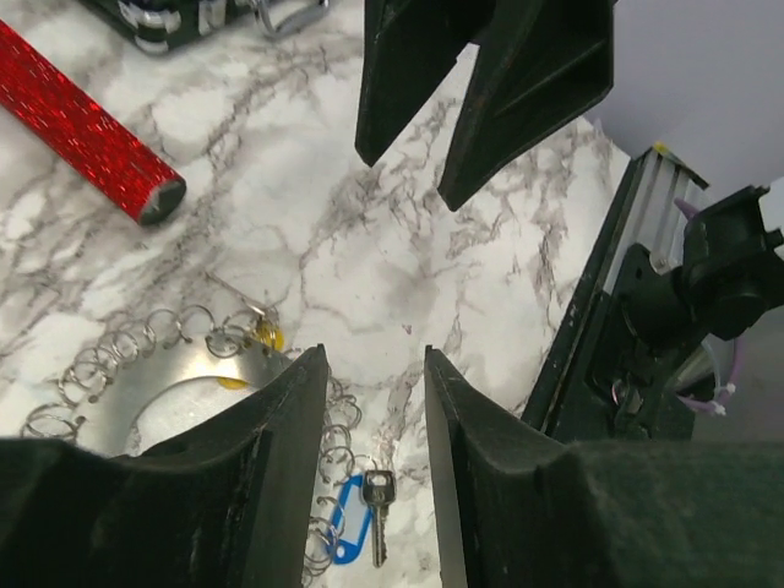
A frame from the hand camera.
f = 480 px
<question>To push the black case @ (162,25) aside, should the gripper travel along the right or left part of the frame?</question>
<answer>left</answer>
<question>Does the part of the black case @ (162,25) fall inside the right half of the frame?</question>
<answer>no</answer>
